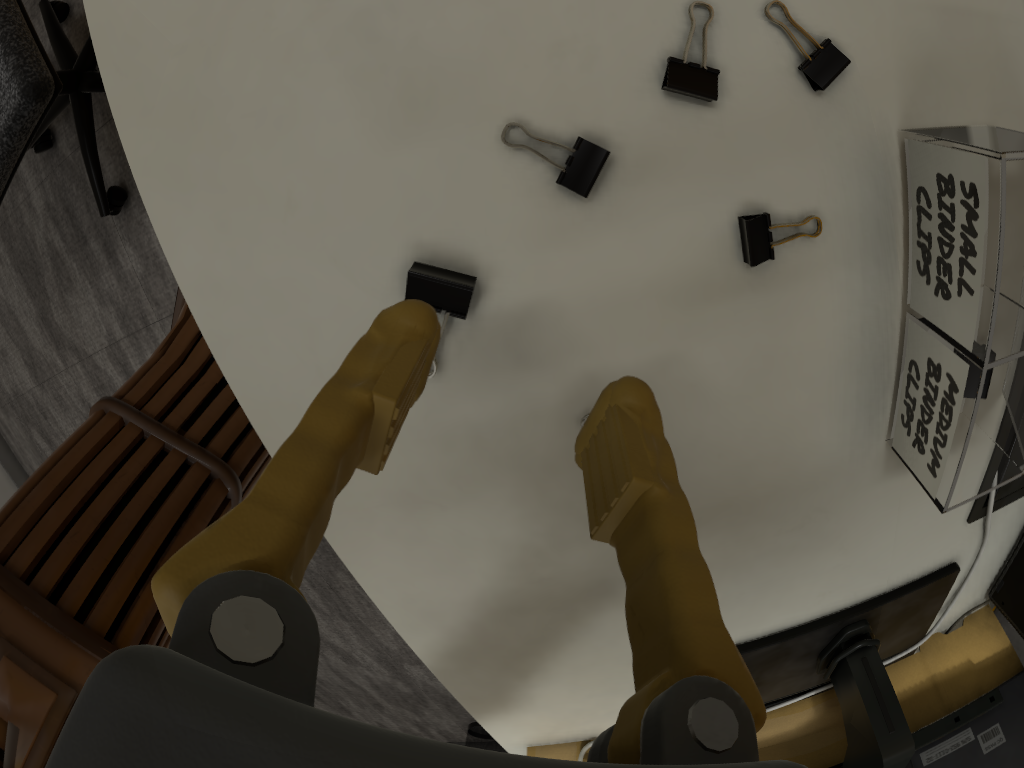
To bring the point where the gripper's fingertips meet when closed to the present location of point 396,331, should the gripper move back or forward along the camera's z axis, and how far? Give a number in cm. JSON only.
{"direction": "back", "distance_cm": 2.1}

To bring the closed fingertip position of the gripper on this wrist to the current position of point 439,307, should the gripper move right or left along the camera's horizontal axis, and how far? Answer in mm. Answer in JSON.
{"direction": "left", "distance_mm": 29}

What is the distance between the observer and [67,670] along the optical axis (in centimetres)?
26.4

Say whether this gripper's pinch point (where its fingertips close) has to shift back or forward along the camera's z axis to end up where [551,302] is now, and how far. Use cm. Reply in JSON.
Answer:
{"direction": "forward", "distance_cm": 6.2}

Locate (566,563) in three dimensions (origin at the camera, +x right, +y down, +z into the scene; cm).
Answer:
(3.2, 10.4, 27.7)

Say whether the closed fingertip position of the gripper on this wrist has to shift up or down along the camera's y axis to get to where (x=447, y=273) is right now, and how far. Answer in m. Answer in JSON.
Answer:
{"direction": "up", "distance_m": 0.043}

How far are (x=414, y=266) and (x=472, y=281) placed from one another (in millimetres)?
23

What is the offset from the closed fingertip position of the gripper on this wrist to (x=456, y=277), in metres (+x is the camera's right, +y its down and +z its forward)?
(-0.021, -0.042, 0.053)

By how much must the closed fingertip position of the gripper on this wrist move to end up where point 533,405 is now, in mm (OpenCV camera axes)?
(9, 9, 87)

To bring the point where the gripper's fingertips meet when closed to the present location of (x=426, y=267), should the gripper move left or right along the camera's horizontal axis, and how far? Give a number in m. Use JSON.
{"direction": "left", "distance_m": 0.033}

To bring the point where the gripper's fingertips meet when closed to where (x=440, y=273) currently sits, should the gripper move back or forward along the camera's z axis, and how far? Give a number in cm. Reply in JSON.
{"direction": "forward", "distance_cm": 5.2}

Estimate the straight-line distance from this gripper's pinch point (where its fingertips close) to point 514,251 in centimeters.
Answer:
7.3

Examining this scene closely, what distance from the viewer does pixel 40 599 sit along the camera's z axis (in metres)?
0.292

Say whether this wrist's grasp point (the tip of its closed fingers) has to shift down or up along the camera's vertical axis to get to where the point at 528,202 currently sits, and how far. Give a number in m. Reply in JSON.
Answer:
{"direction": "up", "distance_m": 0.068}

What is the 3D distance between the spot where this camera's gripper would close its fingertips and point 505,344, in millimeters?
74

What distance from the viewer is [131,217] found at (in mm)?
883

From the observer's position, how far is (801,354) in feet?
0.670

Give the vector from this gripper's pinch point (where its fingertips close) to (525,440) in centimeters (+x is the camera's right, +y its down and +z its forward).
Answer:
(0.6, 2.5, 9.7)
